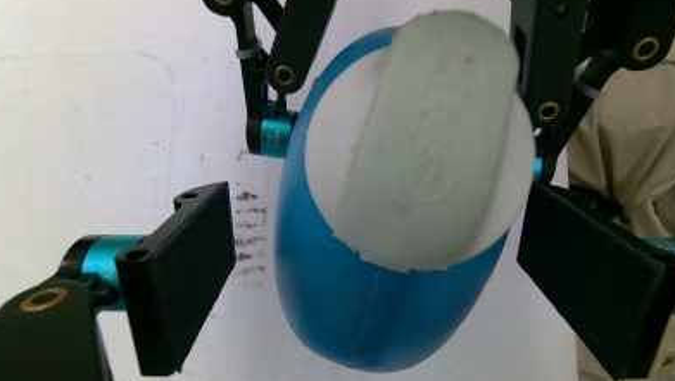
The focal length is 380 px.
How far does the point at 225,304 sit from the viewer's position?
279 millimetres

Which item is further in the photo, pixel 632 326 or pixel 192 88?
pixel 192 88

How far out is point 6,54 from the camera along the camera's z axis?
1.030 ft

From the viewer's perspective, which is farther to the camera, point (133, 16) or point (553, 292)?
point (133, 16)

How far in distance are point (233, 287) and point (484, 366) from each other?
18.9 cm

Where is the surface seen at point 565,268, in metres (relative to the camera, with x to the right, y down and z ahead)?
(0.053, 0.018, 0.085)

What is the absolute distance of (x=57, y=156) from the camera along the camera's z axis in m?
0.301

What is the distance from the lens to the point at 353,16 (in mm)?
295

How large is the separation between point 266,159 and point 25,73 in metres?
0.216

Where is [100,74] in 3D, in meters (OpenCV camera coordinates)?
(-0.192, -0.094, 0.306)

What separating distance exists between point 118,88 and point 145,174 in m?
0.075

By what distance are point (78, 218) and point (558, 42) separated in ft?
1.093

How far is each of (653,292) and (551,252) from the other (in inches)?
1.10

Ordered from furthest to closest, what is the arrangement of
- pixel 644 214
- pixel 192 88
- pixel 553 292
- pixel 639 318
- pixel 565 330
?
pixel 644 214 → pixel 192 88 → pixel 565 330 → pixel 553 292 → pixel 639 318

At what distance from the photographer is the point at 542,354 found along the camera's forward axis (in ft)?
0.849

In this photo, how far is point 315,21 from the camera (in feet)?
0.298

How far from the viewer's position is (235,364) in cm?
27.3

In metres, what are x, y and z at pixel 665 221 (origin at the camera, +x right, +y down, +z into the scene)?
(0.341, 0.032, 0.379)

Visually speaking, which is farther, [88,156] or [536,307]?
[88,156]

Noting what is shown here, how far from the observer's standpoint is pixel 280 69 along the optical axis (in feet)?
0.324

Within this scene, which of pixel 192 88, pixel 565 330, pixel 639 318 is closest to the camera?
pixel 639 318

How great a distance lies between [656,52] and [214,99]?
274 millimetres

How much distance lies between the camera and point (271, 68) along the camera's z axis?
0.324ft
